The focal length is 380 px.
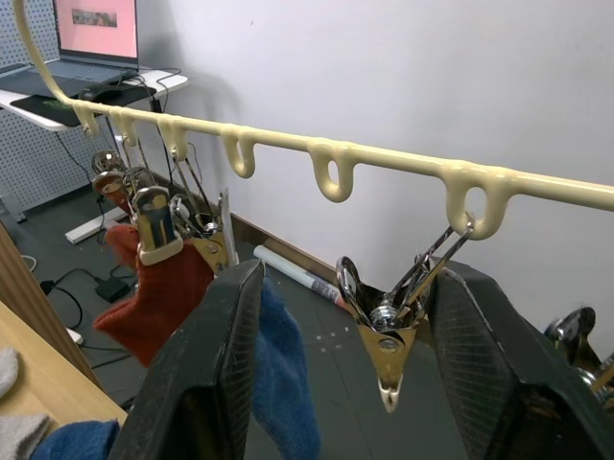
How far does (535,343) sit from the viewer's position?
2.52 inches

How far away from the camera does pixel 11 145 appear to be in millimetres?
1344

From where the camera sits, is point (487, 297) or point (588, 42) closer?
point (487, 297)

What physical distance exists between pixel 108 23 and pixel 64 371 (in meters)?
1.11

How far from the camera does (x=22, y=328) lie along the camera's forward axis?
36.3 centimetres

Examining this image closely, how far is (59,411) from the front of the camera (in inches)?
11.89

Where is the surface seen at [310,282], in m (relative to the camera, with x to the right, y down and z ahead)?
(0.007, 0.173, 1.196)

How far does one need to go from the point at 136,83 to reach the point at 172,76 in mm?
108

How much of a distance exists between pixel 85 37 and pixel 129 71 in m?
0.21

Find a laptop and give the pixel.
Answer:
(87, 39)

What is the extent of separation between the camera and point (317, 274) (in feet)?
4.01

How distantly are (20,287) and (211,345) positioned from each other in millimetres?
512

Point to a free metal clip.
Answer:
(389, 317)

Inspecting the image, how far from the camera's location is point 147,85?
1001mm

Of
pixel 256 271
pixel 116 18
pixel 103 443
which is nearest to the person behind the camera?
pixel 256 271

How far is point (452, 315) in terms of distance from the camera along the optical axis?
0.282 feet

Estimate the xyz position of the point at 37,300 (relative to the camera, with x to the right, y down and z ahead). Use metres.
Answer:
(-0.339, 0.091, 0.462)

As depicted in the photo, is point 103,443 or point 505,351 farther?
point 103,443

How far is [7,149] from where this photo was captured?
52.82 inches
